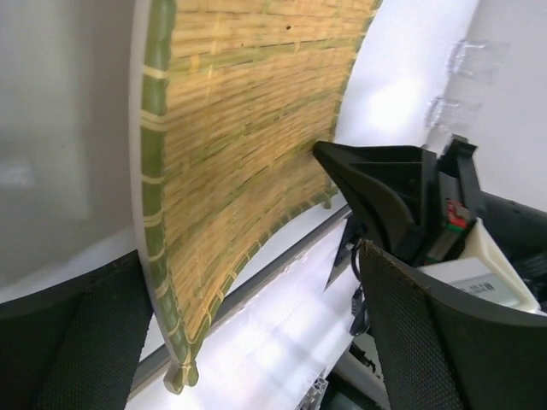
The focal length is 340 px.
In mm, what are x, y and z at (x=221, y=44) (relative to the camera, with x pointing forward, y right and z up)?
(135, -21, 66)

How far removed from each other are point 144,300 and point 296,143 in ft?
0.484

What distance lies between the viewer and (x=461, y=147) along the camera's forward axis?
214mm

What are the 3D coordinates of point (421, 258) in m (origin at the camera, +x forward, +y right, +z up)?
(0.174, 0.077, -0.026)

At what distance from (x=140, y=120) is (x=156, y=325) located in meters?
0.148

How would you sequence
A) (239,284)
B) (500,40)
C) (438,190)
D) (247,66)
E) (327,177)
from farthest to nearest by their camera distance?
(500,40) > (327,177) > (239,284) > (438,190) > (247,66)

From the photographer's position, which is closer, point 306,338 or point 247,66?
point 247,66

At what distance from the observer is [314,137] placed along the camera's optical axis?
25.6cm

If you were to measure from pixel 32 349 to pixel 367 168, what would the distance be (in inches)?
8.19

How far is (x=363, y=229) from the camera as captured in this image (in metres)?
0.222

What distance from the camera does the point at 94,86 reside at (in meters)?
0.118

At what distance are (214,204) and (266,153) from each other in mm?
50

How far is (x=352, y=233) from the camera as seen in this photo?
448mm

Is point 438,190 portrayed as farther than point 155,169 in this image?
Yes

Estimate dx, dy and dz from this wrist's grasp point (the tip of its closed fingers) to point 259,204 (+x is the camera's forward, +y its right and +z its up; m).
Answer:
(0.072, -0.003, 0.019)

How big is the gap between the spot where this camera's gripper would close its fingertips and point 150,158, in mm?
62

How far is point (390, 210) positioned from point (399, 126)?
317mm

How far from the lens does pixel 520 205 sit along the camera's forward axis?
195 mm

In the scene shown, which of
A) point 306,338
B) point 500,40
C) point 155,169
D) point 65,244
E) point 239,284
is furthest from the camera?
point 500,40

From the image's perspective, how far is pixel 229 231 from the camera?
0.199 meters

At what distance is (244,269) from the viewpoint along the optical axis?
269 mm

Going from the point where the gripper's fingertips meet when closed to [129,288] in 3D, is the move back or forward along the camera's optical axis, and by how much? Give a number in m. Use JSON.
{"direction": "back", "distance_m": 0.036}

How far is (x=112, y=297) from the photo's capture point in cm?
10.2

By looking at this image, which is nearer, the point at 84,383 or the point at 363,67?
the point at 84,383

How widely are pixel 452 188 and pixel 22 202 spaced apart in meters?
0.200

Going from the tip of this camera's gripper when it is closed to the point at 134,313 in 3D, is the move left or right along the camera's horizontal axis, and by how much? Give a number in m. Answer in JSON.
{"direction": "left", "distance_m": 0.043}

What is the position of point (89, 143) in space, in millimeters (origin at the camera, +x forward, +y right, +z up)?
(125, -69, 24)
